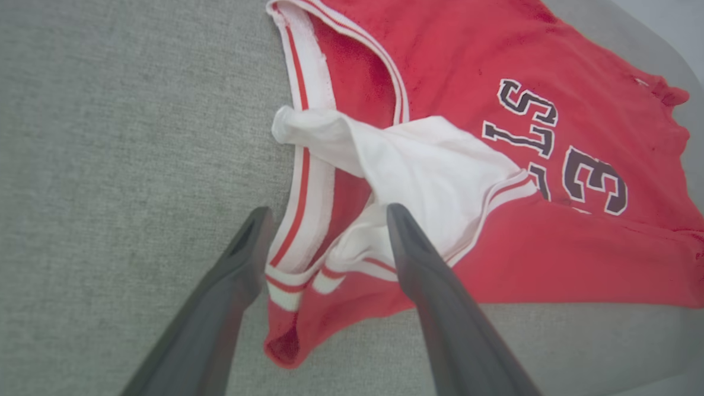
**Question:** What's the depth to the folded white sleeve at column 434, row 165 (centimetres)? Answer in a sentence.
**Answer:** Looking through the camera, the folded white sleeve at column 434, row 165 is about 15.0 centimetres away.

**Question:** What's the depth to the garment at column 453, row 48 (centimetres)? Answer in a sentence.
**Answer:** Looking through the camera, the garment at column 453, row 48 is about 20.0 centimetres away.

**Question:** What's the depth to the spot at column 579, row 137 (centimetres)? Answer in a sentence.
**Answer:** Looking through the camera, the spot at column 579, row 137 is about 23.9 centimetres away.

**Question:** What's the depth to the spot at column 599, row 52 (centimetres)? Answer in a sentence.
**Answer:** Looking through the camera, the spot at column 599, row 52 is about 28.7 centimetres away.

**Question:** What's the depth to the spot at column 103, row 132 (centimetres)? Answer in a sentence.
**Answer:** Looking through the camera, the spot at column 103, row 132 is about 12.1 centimetres away.

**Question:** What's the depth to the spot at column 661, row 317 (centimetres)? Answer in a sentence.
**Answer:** Looking through the camera, the spot at column 661, row 317 is about 26.7 centimetres away.

